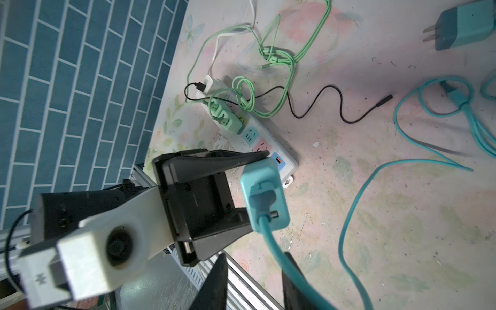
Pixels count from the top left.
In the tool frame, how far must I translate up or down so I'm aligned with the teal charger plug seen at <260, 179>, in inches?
Go 1.2 in up.
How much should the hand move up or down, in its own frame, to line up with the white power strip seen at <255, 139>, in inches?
It's 1.6 in down.
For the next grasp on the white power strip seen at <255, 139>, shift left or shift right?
Right, I think.
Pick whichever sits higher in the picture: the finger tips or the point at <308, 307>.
In the picture, the finger tips appear higher than the point at <308, 307>.
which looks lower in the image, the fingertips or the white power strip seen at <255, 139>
In the image, the fingertips appear lower than the white power strip seen at <255, 139>.
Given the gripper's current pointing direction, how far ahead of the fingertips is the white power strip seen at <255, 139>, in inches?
Still 11.5 in.
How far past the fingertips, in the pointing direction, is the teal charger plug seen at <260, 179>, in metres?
0.032 m in the pointing direction.
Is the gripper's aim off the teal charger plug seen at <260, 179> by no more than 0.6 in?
no
